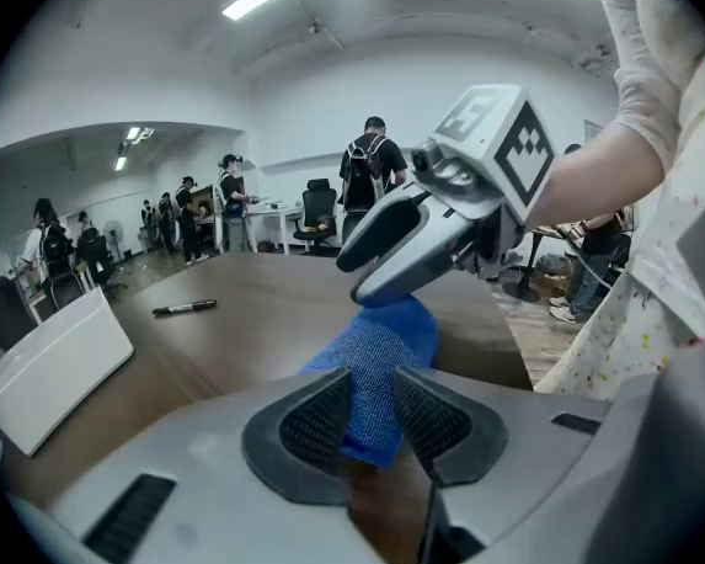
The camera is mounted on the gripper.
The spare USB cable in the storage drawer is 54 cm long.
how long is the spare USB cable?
The spare USB cable is 54 cm long.
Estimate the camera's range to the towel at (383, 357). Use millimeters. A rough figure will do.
113 mm
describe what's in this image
A gripper's-eye view of a brown table with a blue cloth item, a black marker and a white box-like object, with another gripper reaching in and people working in the room behind.
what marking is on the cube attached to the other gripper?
Black and white fiducial-style pattern
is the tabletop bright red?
No, the tabletop is brown.
